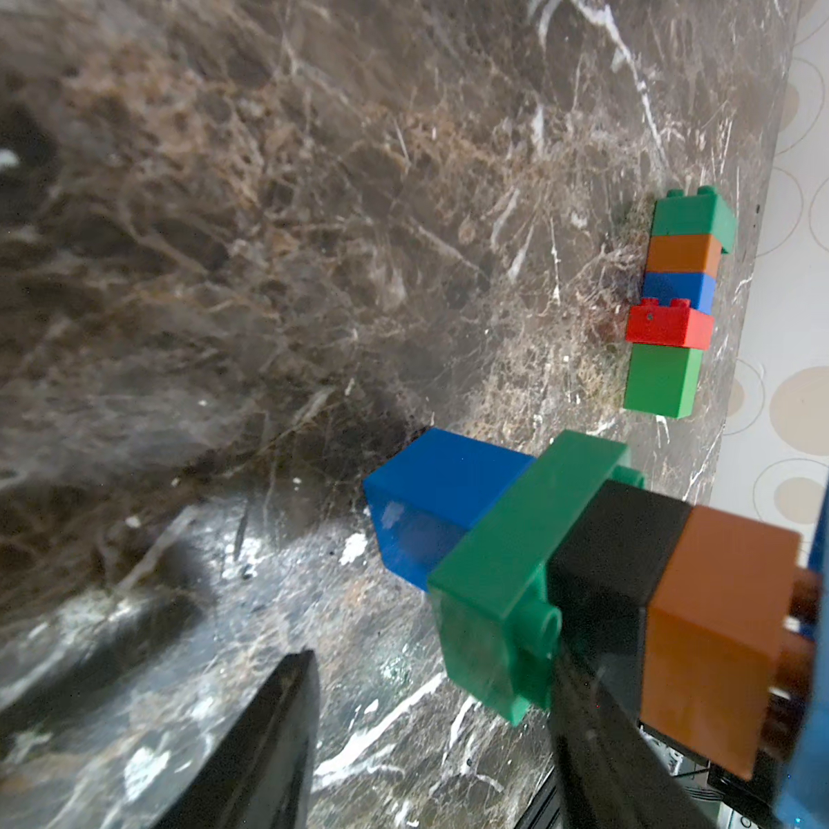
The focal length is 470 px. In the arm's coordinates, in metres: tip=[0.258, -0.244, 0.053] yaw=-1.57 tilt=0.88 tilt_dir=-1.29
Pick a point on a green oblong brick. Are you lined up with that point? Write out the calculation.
Green oblong brick: pixel (497, 620)
Where the gripper would land if it went straight down: (303, 589)
Offset right in the picture ≈ 0.005 m
Offset up in the picture ≈ 0.016 m, after correcting for the viewing angle (in raw pixels, the point is below the landing spot)
Picture right, in the arm's axes = (cos(yaw), sin(yaw)) = (cos(-1.57), sin(-1.57)) = (0.001, -1.000)
Picture up, in the arm's axes = (-sin(yaw), cos(yaw)) = (1.000, 0.001)
Move = offset right × picture right + offset up × picture up = 0.005 × (0.001, -1.000) + 0.016 × (1.000, 0.001) = (0.016, -0.005) m
Goal = tip + move = (0.258, -0.244) + (0.016, -0.005) = (0.274, -0.249) m
Length of the move = √(0.016² + (-0.005)²) = 0.017 m
Lined up (within 0.02 m)? 0.017 < 0.02, so yes
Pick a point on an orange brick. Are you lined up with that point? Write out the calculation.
Orange brick: pixel (718, 608)
Where the gripper would land if it went straight down: (303, 589)
Offset right in the picture ≈ 0.025 m
Offset up in the picture ≈ 0.022 m, after correcting for the viewing angle (in raw pixels, the point is below the landing spot)
Picture right, in the arm's axes = (cos(yaw), sin(yaw)) = (cos(-1.57), sin(-1.57)) = (0.001, -1.000)
Picture up, in the arm's axes = (-sin(yaw), cos(yaw)) = (1.000, 0.001)
Move = offset right × picture right + offset up × picture up = 0.025 × (0.001, -1.000) + 0.022 × (1.000, 0.001) = (0.022, -0.025) m
Goal = tip + move = (0.258, -0.244) + (0.022, -0.025) = (0.280, -0.269) m
Length of the move = √(0.022² + (-0.025)²) = 0.033 m
Lined up (within 0.02 m)? 0.033 ≥ 0.02, so no
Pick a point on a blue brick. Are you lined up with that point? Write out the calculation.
Blue brick: pixel (446, 479)
Where the gripper would land if it went straight down: (303, 589)
Offset right in the picture ≈ 0.033 m
Offset up in the picture ≈ 0.025 m
Picture right, in the arm's axes = (cos(yaw), sin(yaw)) = (cos(-1.57), sin(-1.57)) = (0.001, -1.000)
Picture up, in the arm's axes = (-sin(yaw), cos(yaw)) = (1.000, 0.001)
Move = offset right × picture right + offset up × picture up = 0.033 × (0.001, -1.000) + 0.025 × (1.000, 0.001) = (0.025, -0.033) m
Goal = tip + move = (0.258, -0.244) + (0.025, -0.033) = (0.283, -0.277) m
Length of the move = √(0.025² + (-0.033)²) = 0.041 m
Lined up (within 0.02 m)? 0.041 ≥ 0.02, so no
